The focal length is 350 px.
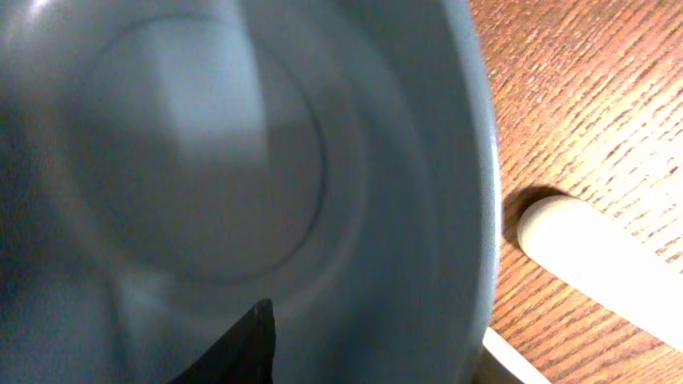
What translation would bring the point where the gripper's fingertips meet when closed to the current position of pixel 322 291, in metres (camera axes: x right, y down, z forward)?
(-0.005, -0.001, 0.020)

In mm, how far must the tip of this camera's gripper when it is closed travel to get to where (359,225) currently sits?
28

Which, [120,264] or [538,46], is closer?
[538,46]

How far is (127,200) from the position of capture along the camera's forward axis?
0.405 feet

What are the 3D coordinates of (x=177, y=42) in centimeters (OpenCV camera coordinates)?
(-4.9, -4.5, 10.4)

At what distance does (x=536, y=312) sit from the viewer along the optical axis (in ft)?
0.375

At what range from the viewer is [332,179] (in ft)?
0.352

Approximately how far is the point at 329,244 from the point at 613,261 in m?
0.082

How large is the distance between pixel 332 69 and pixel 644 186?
0.307 feet

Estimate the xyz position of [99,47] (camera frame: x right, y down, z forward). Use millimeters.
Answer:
(-75, -45, 108)

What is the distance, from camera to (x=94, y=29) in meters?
0.106

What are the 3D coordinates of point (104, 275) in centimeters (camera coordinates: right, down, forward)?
(-8.6, 3.1, 12.6)

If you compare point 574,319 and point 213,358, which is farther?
point 574,319

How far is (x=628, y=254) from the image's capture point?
0.095m

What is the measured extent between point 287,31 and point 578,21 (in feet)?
0.249

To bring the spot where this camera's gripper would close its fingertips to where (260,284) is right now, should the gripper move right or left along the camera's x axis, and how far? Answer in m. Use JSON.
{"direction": "left", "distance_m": 0.027}

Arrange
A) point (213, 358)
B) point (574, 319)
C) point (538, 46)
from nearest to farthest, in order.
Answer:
point (213, 358) < point (538, 46) < point (574, 319)

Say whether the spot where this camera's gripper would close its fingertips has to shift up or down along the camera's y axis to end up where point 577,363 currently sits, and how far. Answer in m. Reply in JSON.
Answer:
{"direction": "down", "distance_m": 0.024}

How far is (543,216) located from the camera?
0.320 feet

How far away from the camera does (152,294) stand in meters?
0.129

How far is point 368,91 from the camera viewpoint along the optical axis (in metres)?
0.091

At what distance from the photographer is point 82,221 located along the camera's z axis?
124mm

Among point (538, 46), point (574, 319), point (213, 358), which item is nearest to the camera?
point (213, 358)

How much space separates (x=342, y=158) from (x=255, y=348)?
0.183ft

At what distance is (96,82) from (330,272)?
0.325 feet

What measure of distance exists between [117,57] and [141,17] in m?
0.015

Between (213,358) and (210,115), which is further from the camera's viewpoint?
(210,115)
